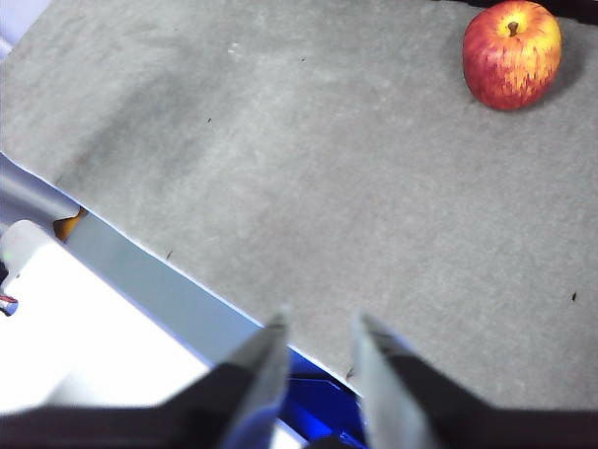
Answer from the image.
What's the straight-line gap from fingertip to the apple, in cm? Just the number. 27.1
